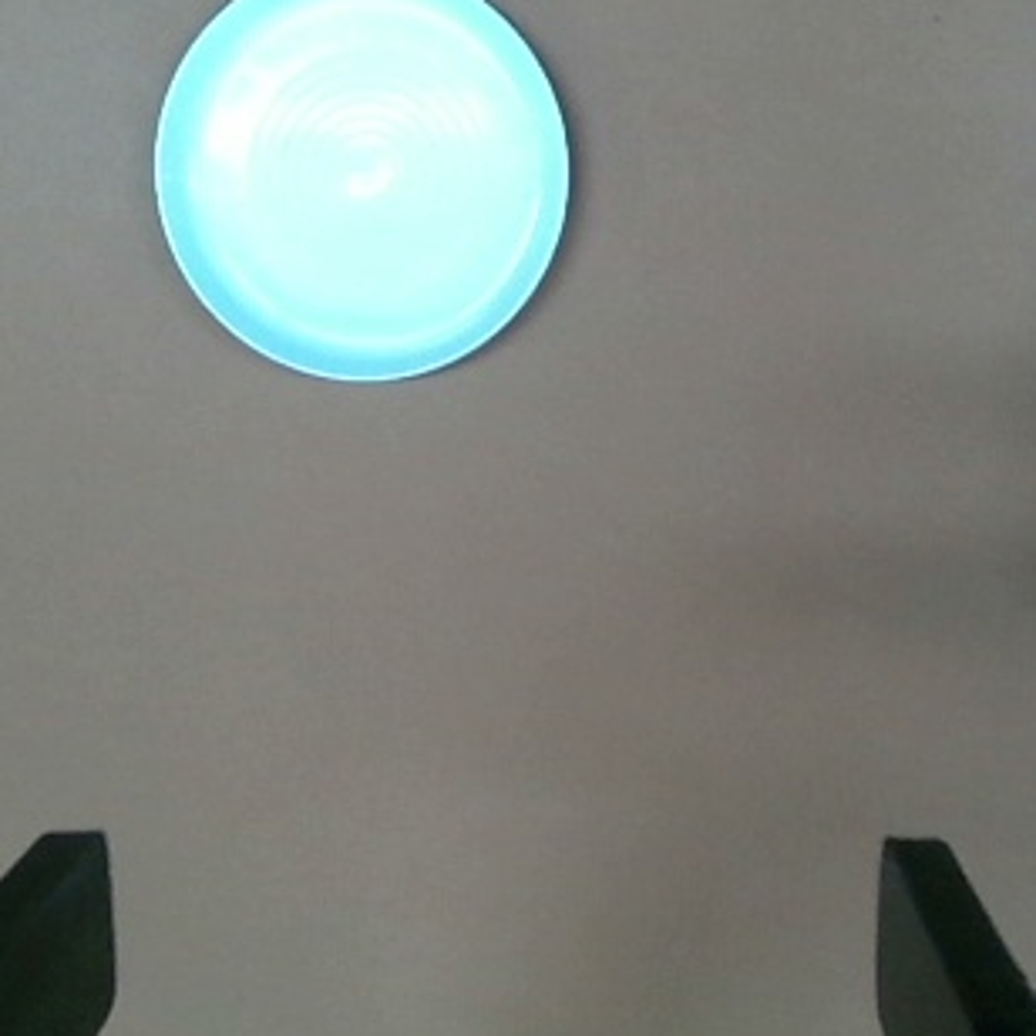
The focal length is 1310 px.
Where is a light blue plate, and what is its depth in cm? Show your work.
Position in the image: (358, 153)
Endpoints: (156, 169), (566, 169)
Apparent size = 566 - 156 = 410 px
Physical size ~ 18.4 cm
Depth = focal length * physical size / apparent size = 1310 * 18.4 / 410 = 58.8 cm
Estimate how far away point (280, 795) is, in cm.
64.8
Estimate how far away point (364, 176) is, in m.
0.59
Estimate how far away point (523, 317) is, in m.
0.60
